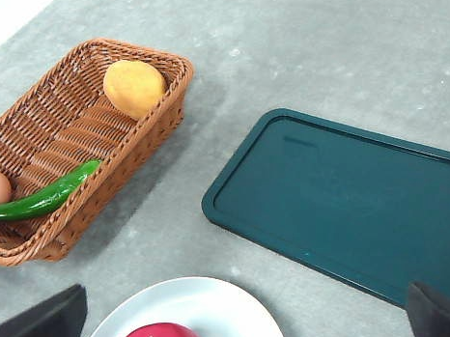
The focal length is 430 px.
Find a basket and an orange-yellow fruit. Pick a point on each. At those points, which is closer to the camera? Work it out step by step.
Basket: at (63, 124), depth ≈ 56.2 cm
Orange-yellow fruit: at (134, 85), depth ≈ 48.9 cm
Compare the depths: 48.9 < 56.2
Closer to the camera: orange-yellow fruit
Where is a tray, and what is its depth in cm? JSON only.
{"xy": [380, 212], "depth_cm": 39.9}
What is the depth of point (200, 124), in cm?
52.7
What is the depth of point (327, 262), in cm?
38.1
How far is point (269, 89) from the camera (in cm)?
53.4
